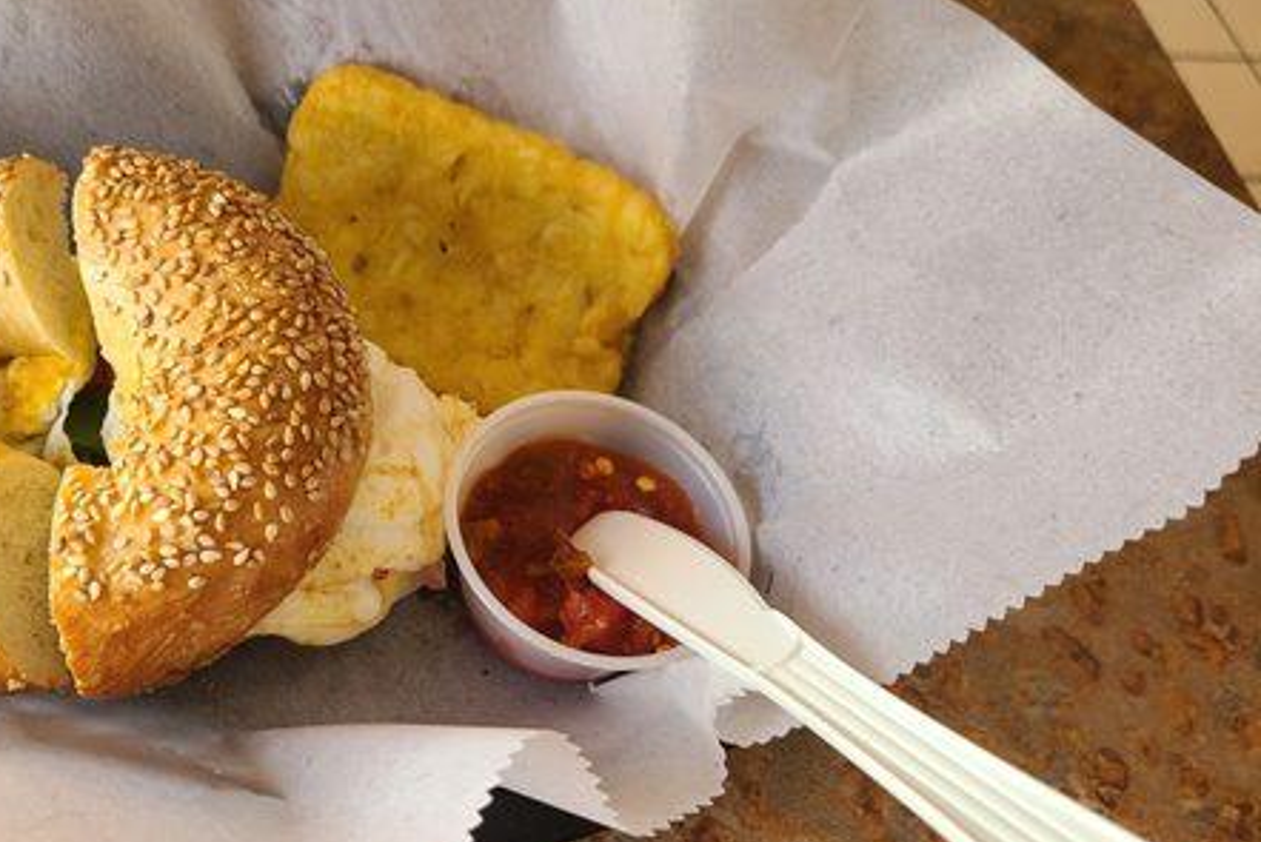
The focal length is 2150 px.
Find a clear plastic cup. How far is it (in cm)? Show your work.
Pixel: (617, 438)
Edge pixels: (486, 637), (663, 418)
Size in the image = √((663 − 486)² + (637 − 418)²) = 282 px
Physical size ≈ 5.5 cm
Depth = focal length × physical size / size in the image = 2150 × 5.5 / 282 = 41.9 cm
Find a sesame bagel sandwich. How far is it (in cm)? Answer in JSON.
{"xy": [169, 475], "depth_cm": 37.2}
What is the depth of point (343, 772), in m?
0.367
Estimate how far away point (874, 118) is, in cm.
40.6
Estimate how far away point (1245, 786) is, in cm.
39.9
